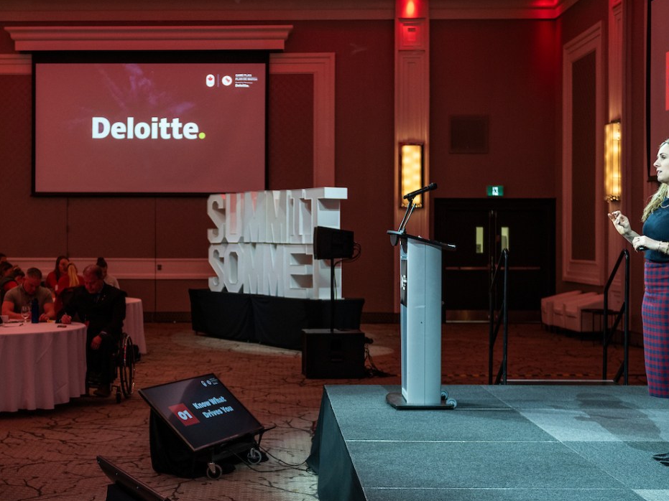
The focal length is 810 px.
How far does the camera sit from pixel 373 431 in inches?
165

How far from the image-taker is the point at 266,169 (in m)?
13.2

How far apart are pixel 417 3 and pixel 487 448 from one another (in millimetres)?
10480

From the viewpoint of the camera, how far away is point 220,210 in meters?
12.2

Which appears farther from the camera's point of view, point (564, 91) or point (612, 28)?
point (564, 91)

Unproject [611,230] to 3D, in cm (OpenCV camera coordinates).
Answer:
(378, -28, 1108)

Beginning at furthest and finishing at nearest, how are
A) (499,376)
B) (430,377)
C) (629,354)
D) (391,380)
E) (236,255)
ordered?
(236,255)
(629,354)
(391,380)
(499,376)
(430,377)

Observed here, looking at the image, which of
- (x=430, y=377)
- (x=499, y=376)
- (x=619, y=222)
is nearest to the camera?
(x=619, y=222)

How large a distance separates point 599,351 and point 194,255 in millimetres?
6639

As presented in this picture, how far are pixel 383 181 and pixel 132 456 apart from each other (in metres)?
8.88

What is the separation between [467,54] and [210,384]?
9.66m

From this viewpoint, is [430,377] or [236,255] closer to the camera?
[430,377]

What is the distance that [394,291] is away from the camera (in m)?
13.4

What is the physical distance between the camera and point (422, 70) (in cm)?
1315

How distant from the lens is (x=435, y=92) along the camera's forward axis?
527 inches

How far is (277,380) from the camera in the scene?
7.87 m

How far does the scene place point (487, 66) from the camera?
13.4 m

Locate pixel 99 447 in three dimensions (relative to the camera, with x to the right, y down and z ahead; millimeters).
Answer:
(-1528, 1283, 5295)

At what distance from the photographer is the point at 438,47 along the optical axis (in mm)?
13375

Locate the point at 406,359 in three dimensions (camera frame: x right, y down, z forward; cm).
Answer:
(42, 64, 475)

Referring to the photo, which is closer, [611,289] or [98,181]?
[611,289]

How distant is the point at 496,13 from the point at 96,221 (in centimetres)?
739

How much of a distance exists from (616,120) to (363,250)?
450 cm
